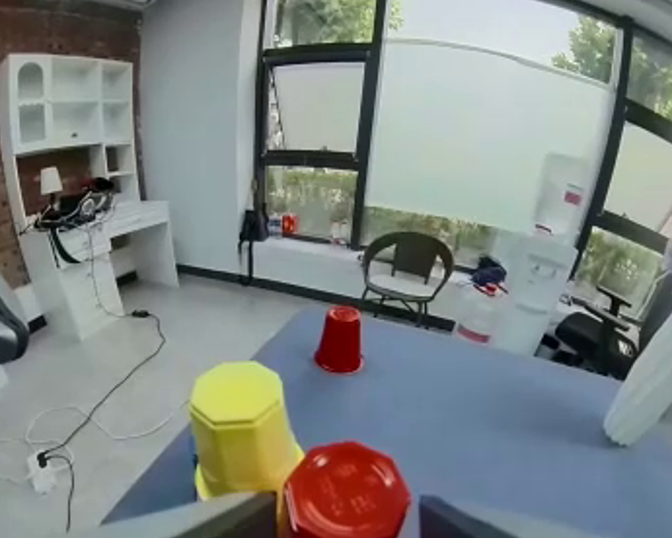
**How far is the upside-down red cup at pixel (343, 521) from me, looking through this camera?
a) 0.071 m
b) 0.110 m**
a) 0.071 m

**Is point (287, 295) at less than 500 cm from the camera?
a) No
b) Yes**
b) Yes

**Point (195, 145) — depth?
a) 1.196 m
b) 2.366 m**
b) 2.366 m

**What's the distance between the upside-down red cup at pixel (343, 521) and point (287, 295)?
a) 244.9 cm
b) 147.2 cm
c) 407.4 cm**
a) 244.9 cm

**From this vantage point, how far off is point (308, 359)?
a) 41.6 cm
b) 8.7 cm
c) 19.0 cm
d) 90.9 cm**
a) 41.6 cm

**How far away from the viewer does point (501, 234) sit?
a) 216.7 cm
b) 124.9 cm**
a) 216.7 cm

